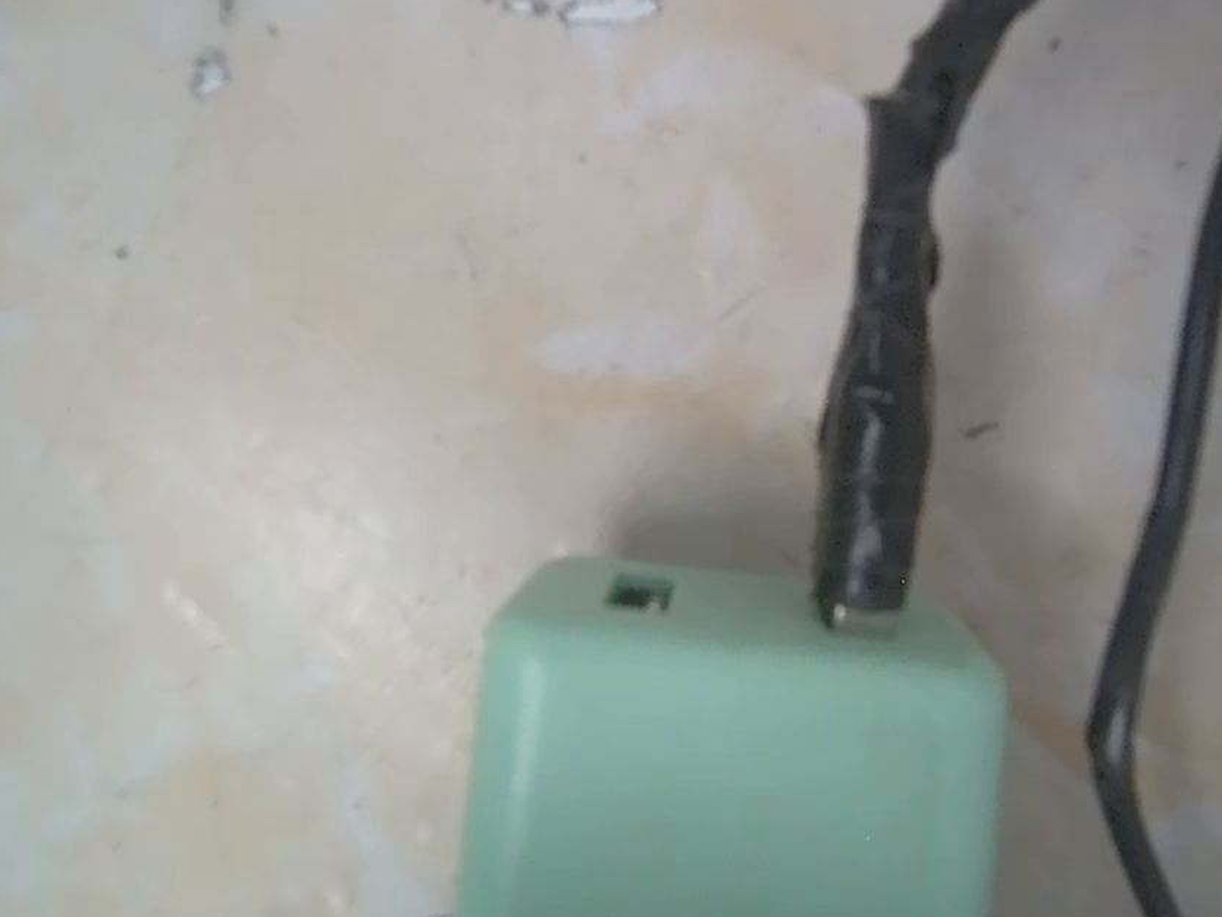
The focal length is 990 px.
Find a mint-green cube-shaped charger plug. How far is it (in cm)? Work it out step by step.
Position in the image: (727, 860)
Endpoints: (464, 836), (993, 888)
Apparent size = √((993 - 464)² + (888 - 836)²) = 532 px
Actual size ≈ 4.0 cm
Distance from the camera = focal length · actual size / apparent size = 990 · 4.0 / 532 = 7.4 cm
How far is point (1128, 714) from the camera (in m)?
0.101
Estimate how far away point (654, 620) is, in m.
0.077
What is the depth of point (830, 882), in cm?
7.3
